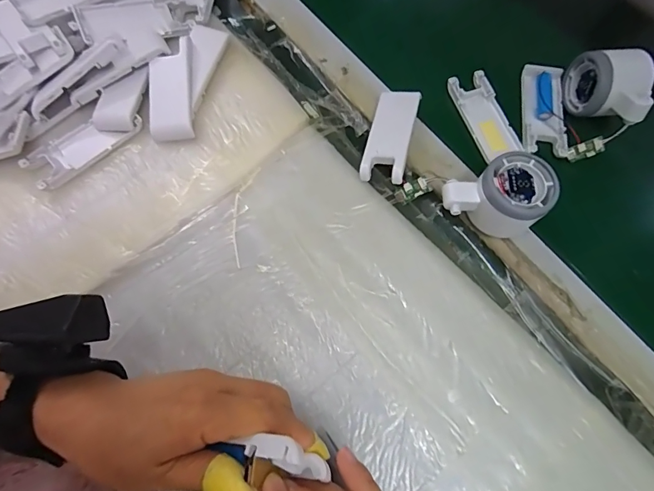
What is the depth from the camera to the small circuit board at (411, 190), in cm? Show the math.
Edge pixels: (394, 198), (428, 181)
True size parallel to the image plane ≈ 3.4 cm
Size in pixels = sqrt((428 - 394)^2 + (198 - 181)^2) = 38 px
Focal length ≈ 400 px
Distance from the camera = focal length * true size / size in pixels = 400 * 3.4 / 38 = 35.8 cm
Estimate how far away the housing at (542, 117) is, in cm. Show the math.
Edge pixels: (553, 67), (555, 156)
True size parallel to the image plane ≈ 9.0 cm
Size in pixels = sqrt((555 - 553)^2 + (156 - 67)^2) = 89 px
Distance from the camera = focal length * true size / size in pixels = 400 * 9.0 / 89 = 40.4 cm
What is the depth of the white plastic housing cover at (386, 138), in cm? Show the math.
Edge pixels: (413, 91), (393, 184)
True size parallel to the image plane ≈ 8.8 cm
Size in pixels = sqrt((413 - 393)^2 + (184 - 91)^2) = 95 px
Distance from the camera = focal length * true size / size in pixels = 400 * 8.8 / 95 = 37.1 cm
